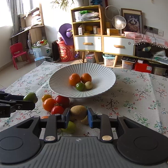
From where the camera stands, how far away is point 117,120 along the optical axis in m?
0.086

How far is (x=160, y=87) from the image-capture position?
0.276 meters

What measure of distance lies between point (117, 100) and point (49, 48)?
154.0cm

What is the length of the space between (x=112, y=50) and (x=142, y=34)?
1.424 feet

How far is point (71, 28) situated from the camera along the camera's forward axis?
47.30 inches

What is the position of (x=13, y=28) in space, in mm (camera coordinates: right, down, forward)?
(-1720, -1427, 1602)

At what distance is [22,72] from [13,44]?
0.789 meters

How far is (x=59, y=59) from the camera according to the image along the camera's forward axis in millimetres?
1528

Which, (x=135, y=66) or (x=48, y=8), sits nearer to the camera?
(x=135, y=66)

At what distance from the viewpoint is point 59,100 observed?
0.233m

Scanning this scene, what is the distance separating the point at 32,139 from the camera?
0.048 meters

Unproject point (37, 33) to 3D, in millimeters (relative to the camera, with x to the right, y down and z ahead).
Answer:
(-889, -995, 1529)

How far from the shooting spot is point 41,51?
147.2 centimetres

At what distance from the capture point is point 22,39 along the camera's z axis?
1.659m

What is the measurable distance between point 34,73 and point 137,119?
1.581 ft

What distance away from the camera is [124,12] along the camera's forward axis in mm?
913

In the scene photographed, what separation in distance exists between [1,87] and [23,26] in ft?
5.537

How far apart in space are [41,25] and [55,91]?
181.7 centimetres

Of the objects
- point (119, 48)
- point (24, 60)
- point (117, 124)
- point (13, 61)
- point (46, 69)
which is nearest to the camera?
point (117, 124)

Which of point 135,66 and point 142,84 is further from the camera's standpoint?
point 135,66

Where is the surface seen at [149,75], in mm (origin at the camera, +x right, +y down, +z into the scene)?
(283, -41, 342)

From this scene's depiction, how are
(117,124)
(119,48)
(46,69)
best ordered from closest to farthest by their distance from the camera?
(117,124) → (46,69) → (119,48)

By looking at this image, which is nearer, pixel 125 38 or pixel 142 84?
pixel 142 84
